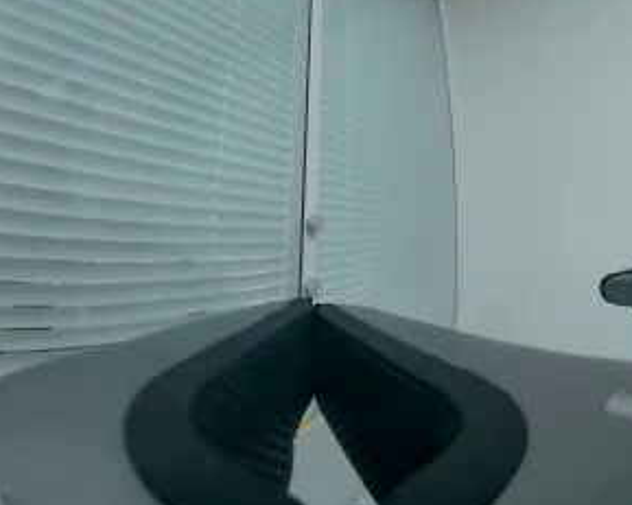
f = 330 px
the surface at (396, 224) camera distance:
91.3 centimetres
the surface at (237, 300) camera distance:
48.9 centimetres
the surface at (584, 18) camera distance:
116.7 centimetres
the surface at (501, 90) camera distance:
144.3 centimetres
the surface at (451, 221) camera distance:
140.9 centimetres
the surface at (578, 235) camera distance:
132.6 centimetres
